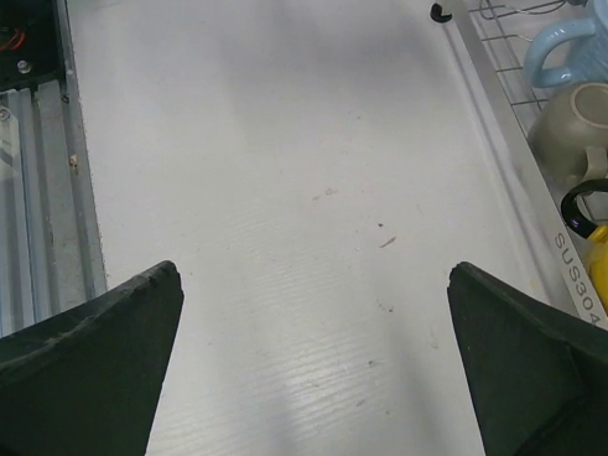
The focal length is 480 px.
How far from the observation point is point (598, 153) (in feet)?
1.04

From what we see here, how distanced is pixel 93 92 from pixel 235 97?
0.481 feet

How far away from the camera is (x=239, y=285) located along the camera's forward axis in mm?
394

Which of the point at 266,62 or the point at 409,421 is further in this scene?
the point at 266,62

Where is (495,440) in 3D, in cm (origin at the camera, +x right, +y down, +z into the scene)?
(4.5, 5.0, 11.1)

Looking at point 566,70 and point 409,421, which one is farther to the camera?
point 566,70

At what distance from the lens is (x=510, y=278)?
0.38 metres

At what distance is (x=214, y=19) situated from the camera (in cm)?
51.1

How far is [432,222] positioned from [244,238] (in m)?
0.16

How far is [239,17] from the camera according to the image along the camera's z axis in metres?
0.51

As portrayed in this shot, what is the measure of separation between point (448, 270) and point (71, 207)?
1.101ft

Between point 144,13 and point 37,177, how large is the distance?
213 mm

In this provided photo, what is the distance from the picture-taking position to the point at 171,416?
35.9cm

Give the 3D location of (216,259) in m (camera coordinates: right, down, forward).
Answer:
(-0.073, 0.026, 0.405)

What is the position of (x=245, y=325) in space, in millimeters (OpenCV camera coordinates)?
(-45, 76, 381)

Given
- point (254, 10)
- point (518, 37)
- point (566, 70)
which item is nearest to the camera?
point (566, 70)

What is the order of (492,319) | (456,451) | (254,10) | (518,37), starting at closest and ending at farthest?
(492,319) → (456,451) → (518,37) → (254,10)

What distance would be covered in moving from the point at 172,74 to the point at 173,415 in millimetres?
320

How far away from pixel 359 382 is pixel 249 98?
279 millimetres

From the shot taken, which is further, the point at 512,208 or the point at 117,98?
the point at 117,98

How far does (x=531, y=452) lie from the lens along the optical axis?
0.305 ft

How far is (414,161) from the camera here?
16.75 inches

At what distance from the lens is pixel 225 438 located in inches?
13.80
